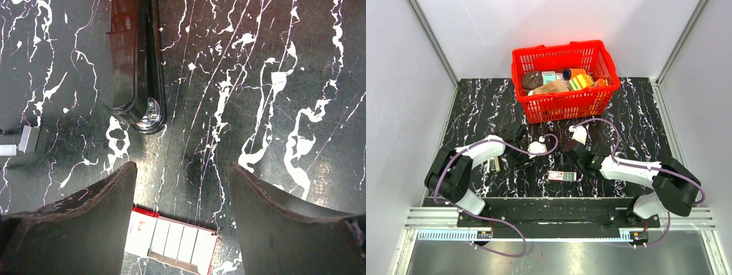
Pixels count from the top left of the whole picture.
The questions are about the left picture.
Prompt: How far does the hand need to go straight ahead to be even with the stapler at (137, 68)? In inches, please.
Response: 2.1 inches

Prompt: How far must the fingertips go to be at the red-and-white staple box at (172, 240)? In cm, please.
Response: 9.5 centimeters

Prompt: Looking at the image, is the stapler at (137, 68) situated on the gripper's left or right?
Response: Left

